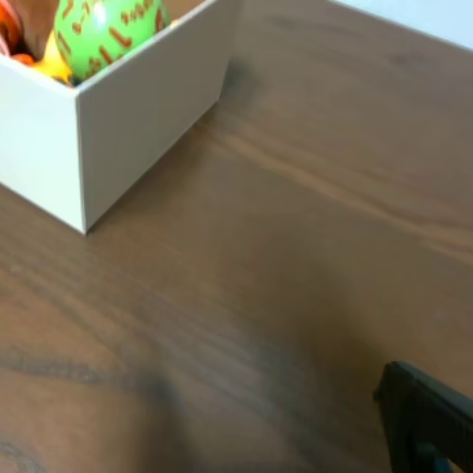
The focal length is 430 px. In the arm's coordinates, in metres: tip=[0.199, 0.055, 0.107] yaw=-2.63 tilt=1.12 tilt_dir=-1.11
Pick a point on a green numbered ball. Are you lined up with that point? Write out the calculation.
Green numbered ball: pixel (104, 26)
Where the gripper would land, going straight down: below the image
Gap right in the image ≈ -0.037 m
Gap up in the image ≈ 0.184 m
Image right, in the arm's axes = (cos(yaw), sin(yaw)) = (cos(-2.63), sin(-2.63)) = (-0.872, -0.490)
Image up, in the arm's axes = (-sin(yaw), cos(yaw)) = (0.490, -0.872)
Move = gap right × image right + gap up × image up = -0.037 × (-0.872, -0.490) + 0.184 × (0.490, -0.872) = (0.122, -0.142) m
New position = tip + move = (0.199, 0.055) + (0.122, -0.142) = (0.321, -0.087) m
Length of the move = √(0.122² + (-0.142)²) = 0.187 m
Lined up (within 0.02 m)? 0.187 ≥ 0.02, so no
